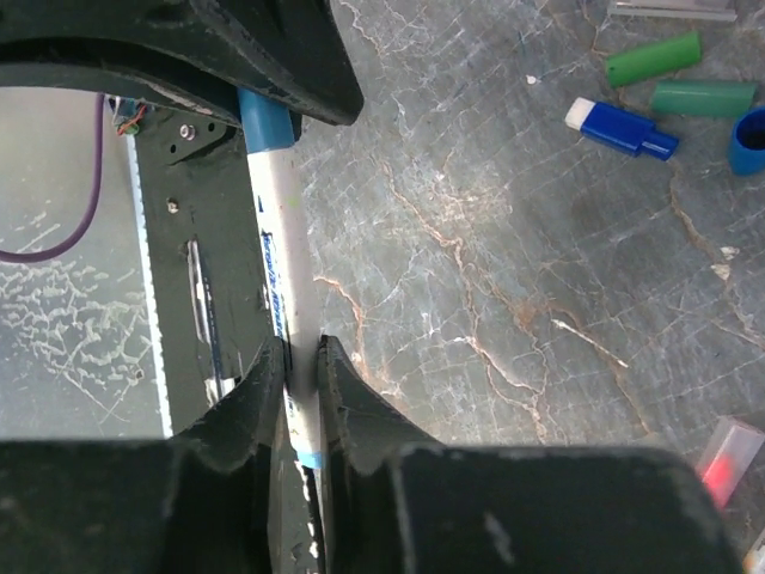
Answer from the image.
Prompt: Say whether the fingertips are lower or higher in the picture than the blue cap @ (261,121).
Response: The fingertips are lower in the picture.

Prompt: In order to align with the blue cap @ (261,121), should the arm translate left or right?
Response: It's left for the blue cap @ (261,121).

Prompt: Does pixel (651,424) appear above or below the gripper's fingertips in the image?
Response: In the image, pixel (651,424) is below the gripper's fingertips.

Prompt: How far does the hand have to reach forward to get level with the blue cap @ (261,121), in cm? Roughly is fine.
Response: Around 3 centimetres to go.

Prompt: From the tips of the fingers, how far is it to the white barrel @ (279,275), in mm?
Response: 24 millimetres.

